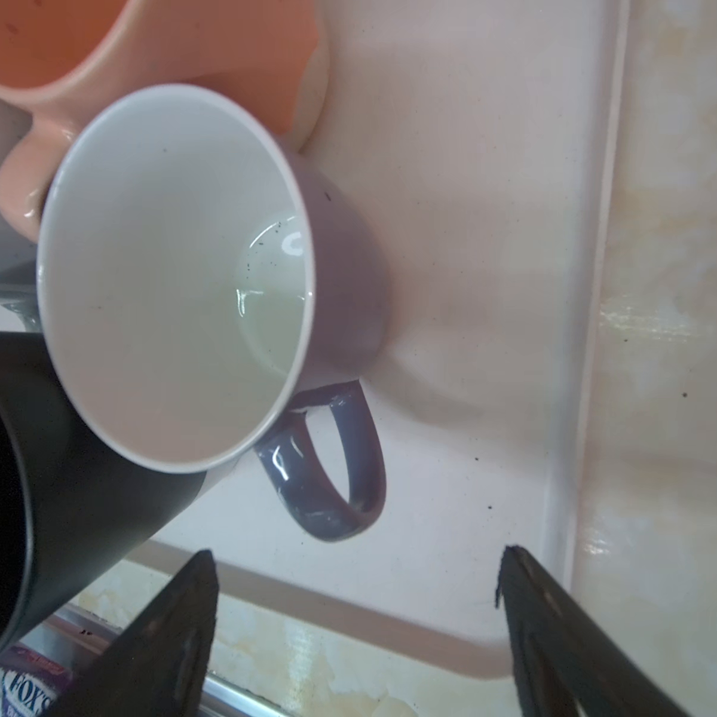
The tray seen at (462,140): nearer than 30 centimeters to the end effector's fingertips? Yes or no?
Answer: yes
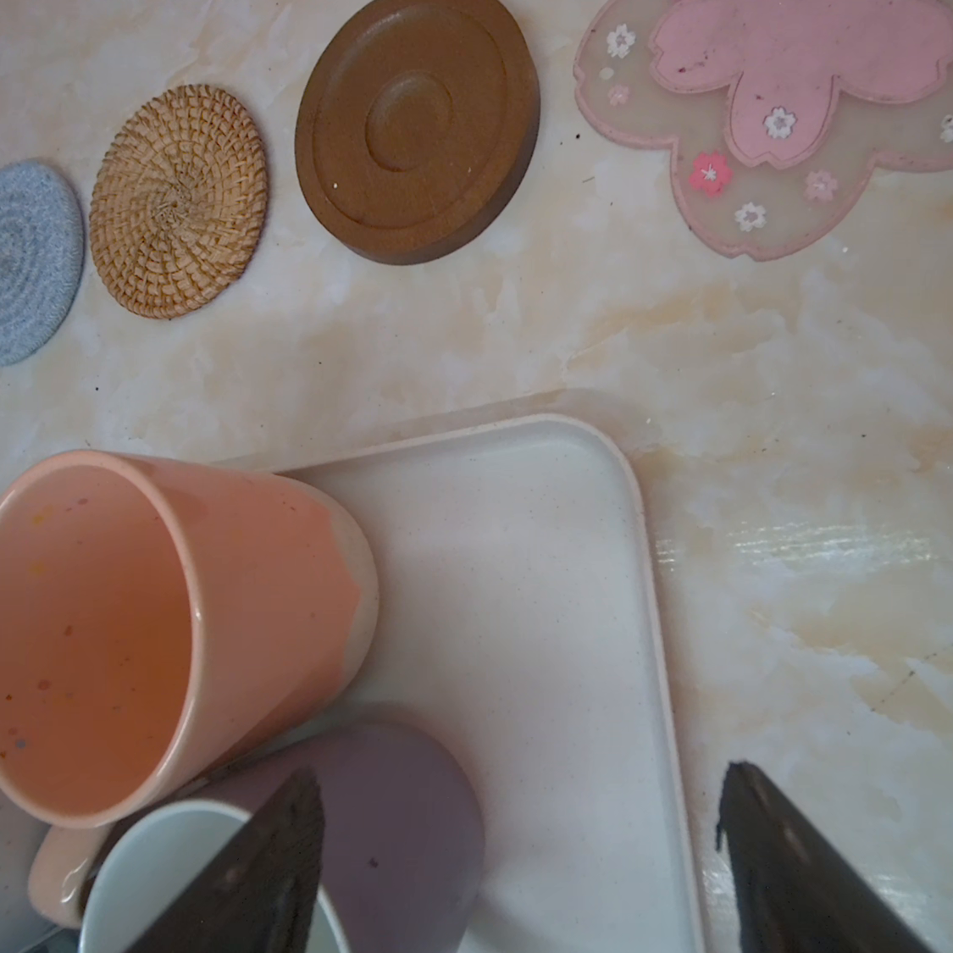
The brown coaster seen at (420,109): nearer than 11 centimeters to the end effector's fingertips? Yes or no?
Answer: no
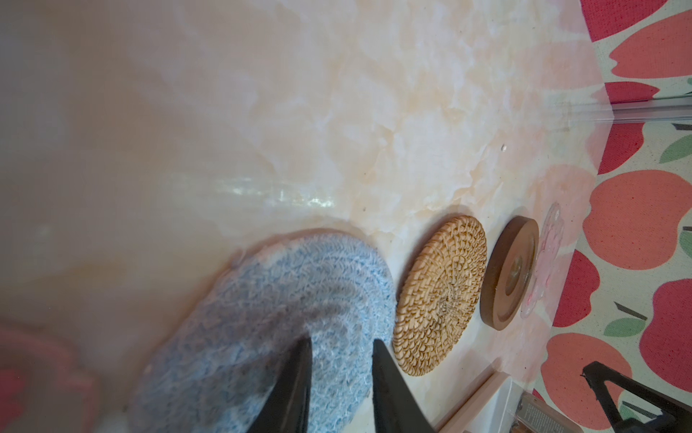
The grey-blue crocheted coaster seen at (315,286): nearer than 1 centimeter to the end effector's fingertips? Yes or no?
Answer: no
